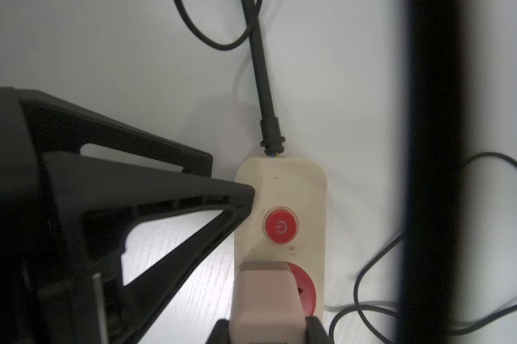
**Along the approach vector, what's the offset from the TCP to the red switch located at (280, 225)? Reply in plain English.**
The red switch located at (280, 225) lies ahead of the gripper tips, along the gripper axis, by 50 millimeters.

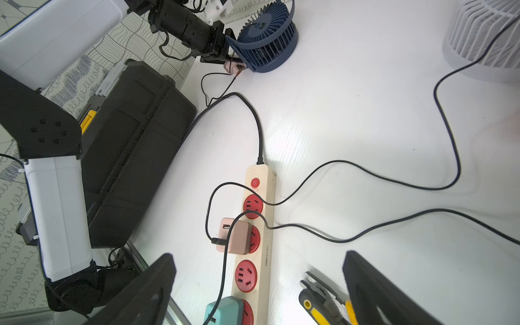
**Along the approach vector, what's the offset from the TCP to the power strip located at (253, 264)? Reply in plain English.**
The power strip located at (253, 264) lies ahead of the gripper tips, along the gripper axis, by 110 millimeters.

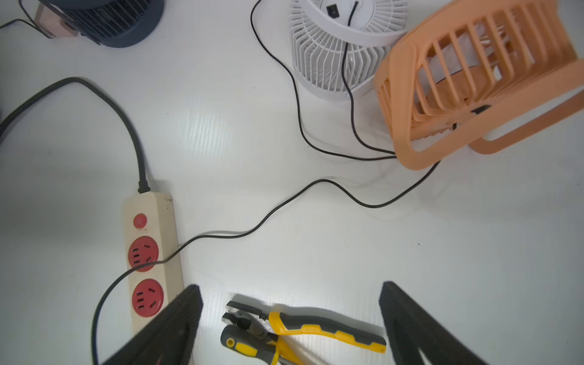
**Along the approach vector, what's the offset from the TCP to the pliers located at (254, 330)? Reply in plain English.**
The pliers located at (254, 330) lies ahead of the gripper tips, along the gripper axis, by 67 millimeters.

